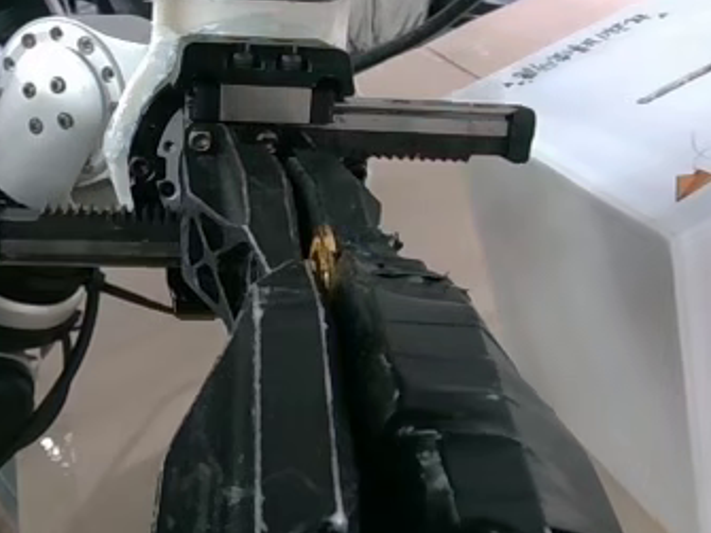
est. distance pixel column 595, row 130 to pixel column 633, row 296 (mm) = 54
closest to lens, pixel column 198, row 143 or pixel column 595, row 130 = pixel column 198, row 143
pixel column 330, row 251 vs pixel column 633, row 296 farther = pixel column 633, row 296
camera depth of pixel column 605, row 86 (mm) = 302
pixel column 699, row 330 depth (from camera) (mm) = 254
